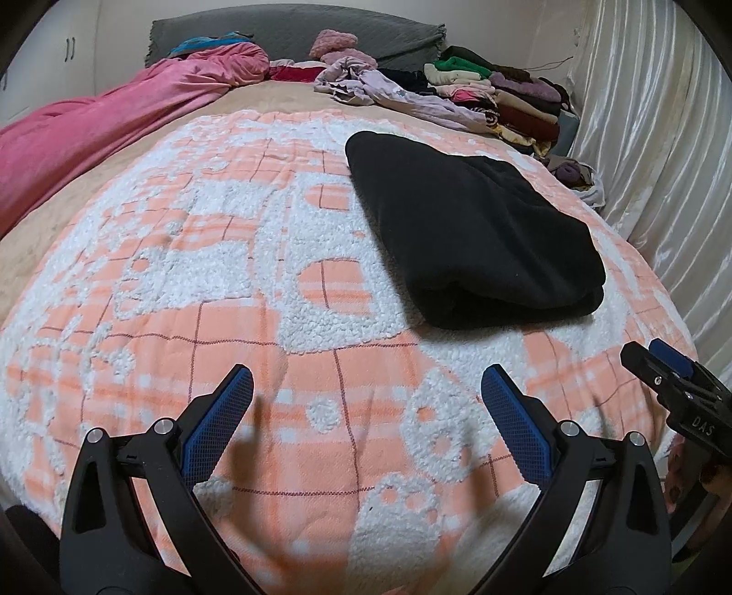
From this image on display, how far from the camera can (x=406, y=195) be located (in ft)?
0.61

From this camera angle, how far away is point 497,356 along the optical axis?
161mm

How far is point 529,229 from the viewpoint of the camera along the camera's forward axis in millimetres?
184

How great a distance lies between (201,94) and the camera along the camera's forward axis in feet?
2.01

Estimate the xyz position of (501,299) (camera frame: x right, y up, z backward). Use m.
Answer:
(0.083, -0.005, -0.158)

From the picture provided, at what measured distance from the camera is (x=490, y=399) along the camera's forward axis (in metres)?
0.10

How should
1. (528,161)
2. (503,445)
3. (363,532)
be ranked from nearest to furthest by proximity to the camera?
(363,532), (503,445), (528,161)

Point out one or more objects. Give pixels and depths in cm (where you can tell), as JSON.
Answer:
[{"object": "pink duvet", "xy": [92, 128]}, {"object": "orange-and-white blanket", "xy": [229, 284], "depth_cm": 16.4}, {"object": "folded black garment", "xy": [476, 234], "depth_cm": 16.3}]

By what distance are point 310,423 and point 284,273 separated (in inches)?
3.89

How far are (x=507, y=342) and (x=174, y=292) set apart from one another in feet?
0.73

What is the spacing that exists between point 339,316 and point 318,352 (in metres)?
0.03

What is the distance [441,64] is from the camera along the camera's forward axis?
1377mm

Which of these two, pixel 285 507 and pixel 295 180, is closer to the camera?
pixel 285 507

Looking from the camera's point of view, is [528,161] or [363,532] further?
[528,161]

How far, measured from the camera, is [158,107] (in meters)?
0.43

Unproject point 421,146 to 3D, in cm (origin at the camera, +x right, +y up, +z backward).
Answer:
(5.3, 14.0, -24.2)

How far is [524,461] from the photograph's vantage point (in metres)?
0.07

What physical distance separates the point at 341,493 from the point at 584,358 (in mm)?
211
